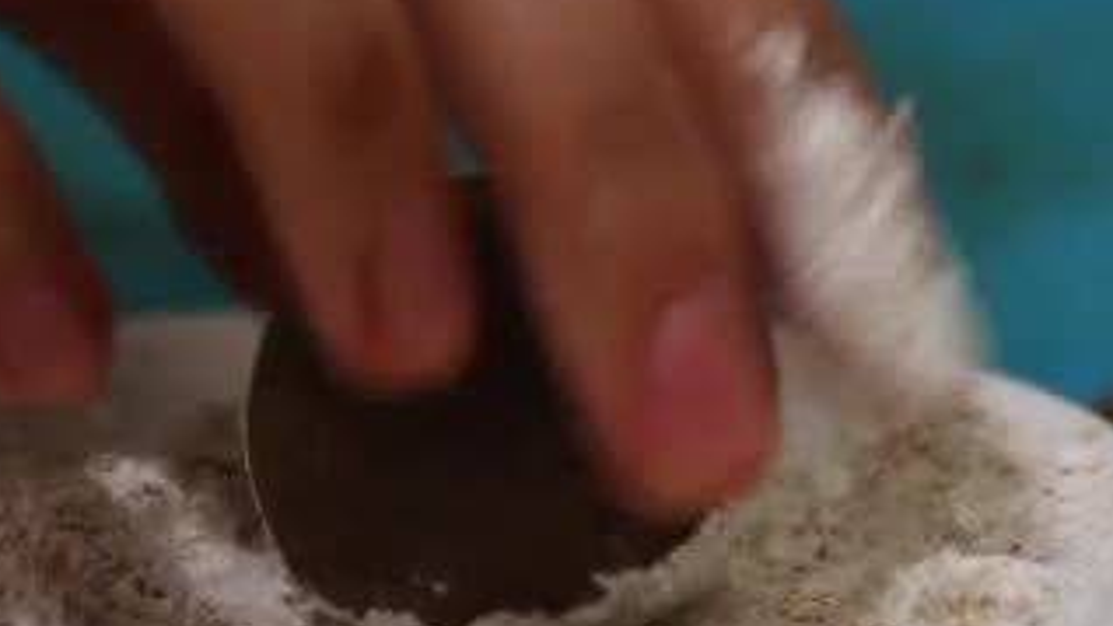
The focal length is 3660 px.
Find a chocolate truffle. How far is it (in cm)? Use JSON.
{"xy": [453, 498], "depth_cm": 28.7}
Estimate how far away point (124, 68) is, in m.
0.32
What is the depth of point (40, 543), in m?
0.30
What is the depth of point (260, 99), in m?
0.26
